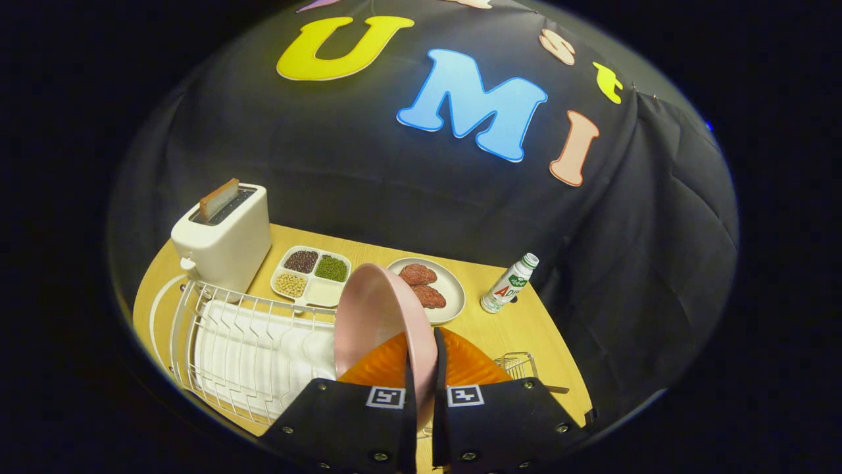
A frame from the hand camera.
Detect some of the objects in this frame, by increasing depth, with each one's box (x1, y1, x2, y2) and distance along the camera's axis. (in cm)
- white divided plate: [270, 246, 351, 307]; 37.3 cm
- white bottle: [480, 253, 539, 313]; 44.0 cm
- blue letter M: [397, 49, 547, 162]; 44.4 cm
- raw meat patty: [412, 284, 446, 309]; 46.2 cm
- raw meat patty: [399, 263, 437, 286]; 50.9 cm
- white divided plate: [388, 257, 466, 325]; 54.1 cm

